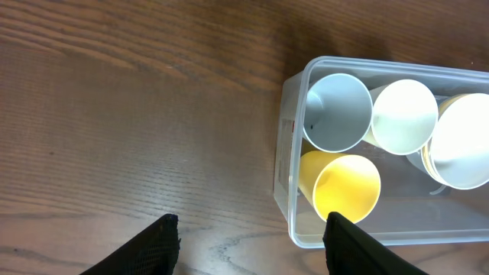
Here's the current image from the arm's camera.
- State the lateral offset of the container seen at (420, 215) with respect to the gripper tips. Give it in inches. Round it.
- 10 inches to the right
- Fingertips to the white cup seen at (338, 103): how far, in inches? Round it.
- 9 inches
- How much farther forward along the approach axis is the yellow cup seen at (338, 176) than the fingertips, in inches? Round it.
- 7 inches
- What's the distance to the container seen at (420, 215) from the camera position, in inches? Round it.
- 14 inches
- Is the yellow cup seen at (338, 176) leftward or rightward of the gripper?
- Right
